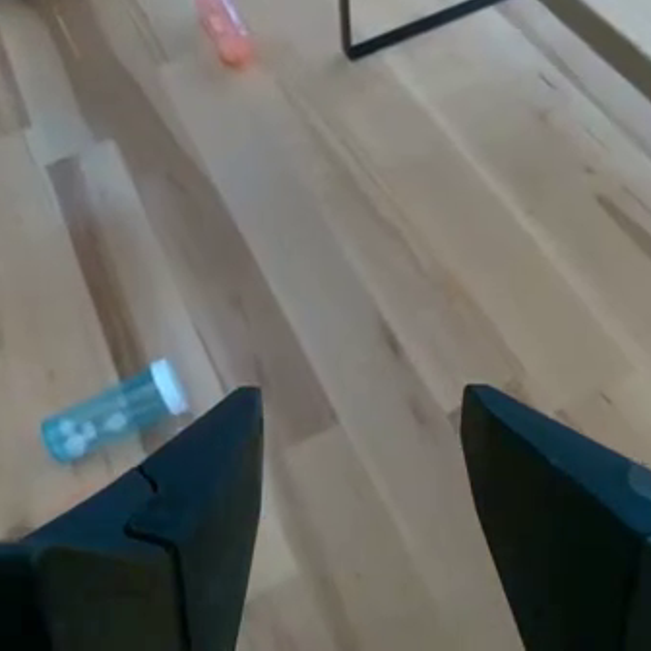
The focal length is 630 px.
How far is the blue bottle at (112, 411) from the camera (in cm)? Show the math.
True span ≈ 6.6 cm
Edge pixels: (42, 443), (179, 382)
Span in pixels = √((179 - 42)² + (443 - 382)²) = 150 px
Distance = focal length · true span / span in pixels = 630 · 6.6 / 150 = 27.7 cm
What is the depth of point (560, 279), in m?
0.318
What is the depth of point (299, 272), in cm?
33.2
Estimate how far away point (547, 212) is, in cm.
33.8
